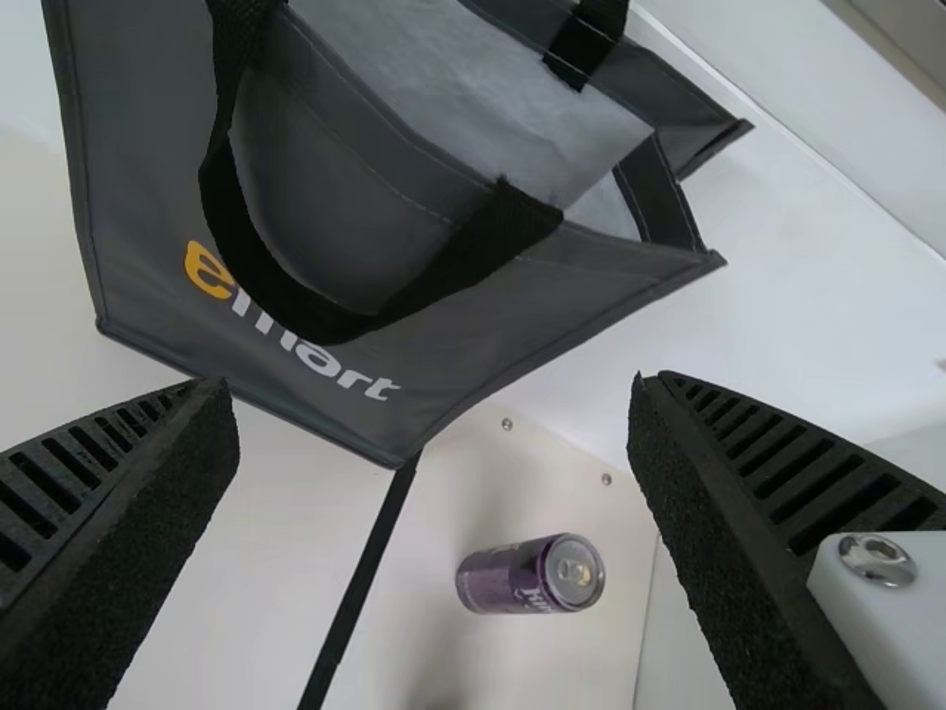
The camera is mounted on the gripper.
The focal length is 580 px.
How broad is the can?
About 53 mm
In three-dimensional space, how far apart are the can located at column 529, row 576 and the bag located at column 355, row 193?
About 327 mm
what is distance of the can to the camera
About 440 mm
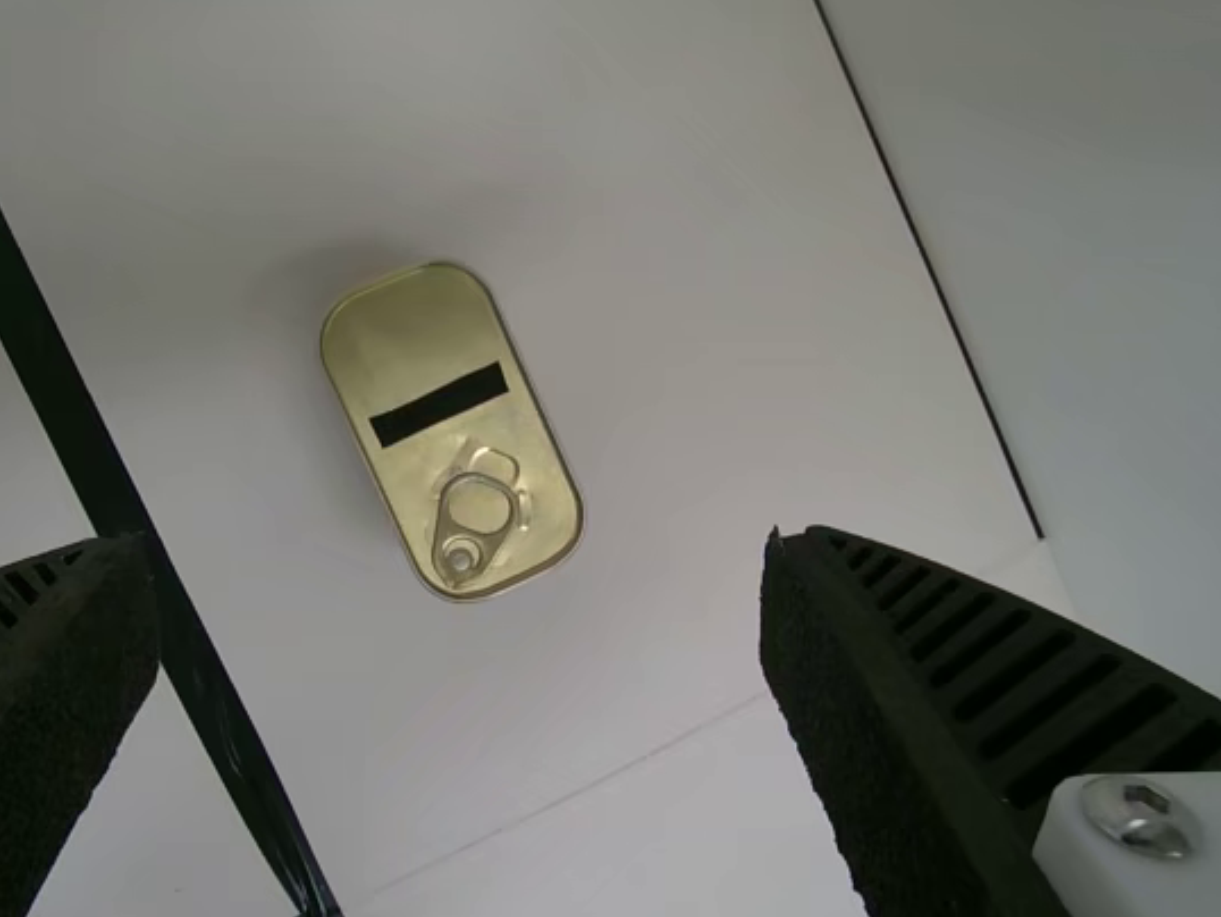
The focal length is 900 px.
How broad is the tin?
About 55 mm
what is distance of the tin to the camera
About 272 mm
